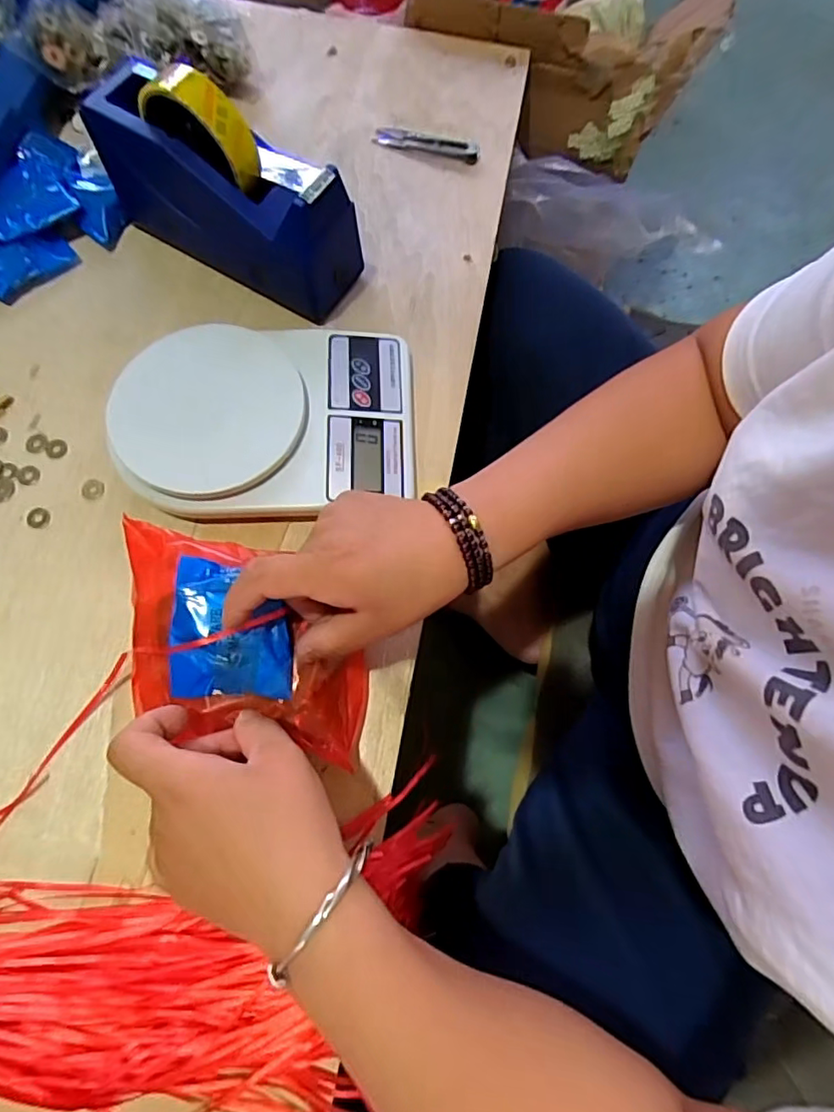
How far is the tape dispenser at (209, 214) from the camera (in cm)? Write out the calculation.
Edge pixels: (79, 110), (364, 266)
Actual span ~ 24.5 cm
Span in pixels = sqrt((364 - 79)**2 + (266 - 110)**2) = 325 px
Focal length ~ 570 px
Depth = focal length * actual span / span in pixels = 570 * 24.5 / 325 = 43.0 cm
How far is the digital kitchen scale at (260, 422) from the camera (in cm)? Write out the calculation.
Edge pixels: (105, 425), (413, 416)
Actual span ~ 22.6 cm
Span in pixels = sqrt((413 - 105)**2 + (425 - 416)**2) = 308 px
Depth = focal length * actual span / span in pixels = 570 * 22.6 / 308 = 41.8 cm
